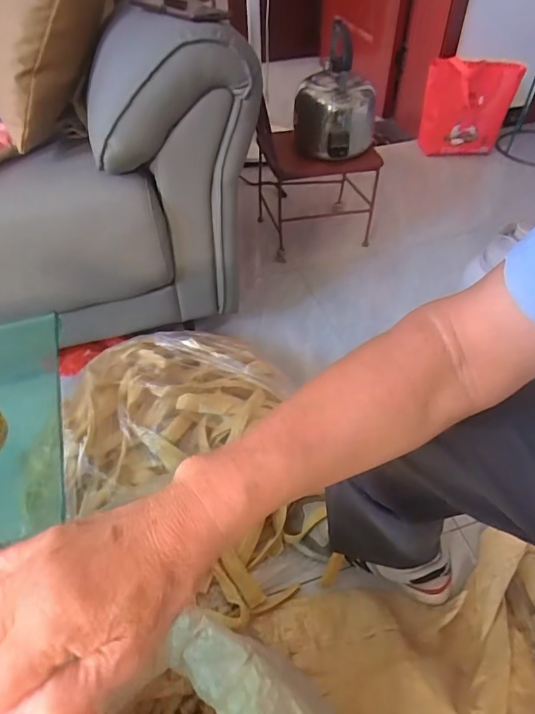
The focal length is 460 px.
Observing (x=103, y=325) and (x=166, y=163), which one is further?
(x=103, y=325)

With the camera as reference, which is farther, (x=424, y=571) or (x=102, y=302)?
(x=102, y=302)

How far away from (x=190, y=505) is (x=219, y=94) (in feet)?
2.217

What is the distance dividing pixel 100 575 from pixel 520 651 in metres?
0.711

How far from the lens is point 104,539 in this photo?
0.239m

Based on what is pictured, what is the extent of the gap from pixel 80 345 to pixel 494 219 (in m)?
1.464

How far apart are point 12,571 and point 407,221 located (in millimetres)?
1586

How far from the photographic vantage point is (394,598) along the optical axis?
0.713 m

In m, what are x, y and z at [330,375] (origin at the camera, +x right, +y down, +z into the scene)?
(0.044, 0.013, 0.318)

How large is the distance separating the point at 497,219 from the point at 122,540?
1772 millimetres

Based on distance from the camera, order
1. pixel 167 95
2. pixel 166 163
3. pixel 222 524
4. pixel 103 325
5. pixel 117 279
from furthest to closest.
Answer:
pixel 103 325, pixel 117 279, pixel 166 163, pixel 167 95, pixel 222 524

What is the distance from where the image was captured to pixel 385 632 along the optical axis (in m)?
0.658

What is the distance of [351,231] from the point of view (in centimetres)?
142.5

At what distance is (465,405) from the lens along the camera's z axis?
1.084ft

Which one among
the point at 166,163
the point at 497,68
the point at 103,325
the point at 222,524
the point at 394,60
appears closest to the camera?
the point at 222,524

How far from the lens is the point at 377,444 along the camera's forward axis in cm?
31.0

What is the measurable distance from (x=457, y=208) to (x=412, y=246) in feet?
1.458

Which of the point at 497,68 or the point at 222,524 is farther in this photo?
the point at 497,68

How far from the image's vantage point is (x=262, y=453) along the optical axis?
276 mm

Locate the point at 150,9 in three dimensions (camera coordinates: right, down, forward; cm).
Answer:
(-18.4, -54.6, 72.0)

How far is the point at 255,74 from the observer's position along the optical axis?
732 millimetres

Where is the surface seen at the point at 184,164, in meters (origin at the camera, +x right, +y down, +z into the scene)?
(-0.145, -0.336, 0.799)

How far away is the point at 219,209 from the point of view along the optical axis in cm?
88.5
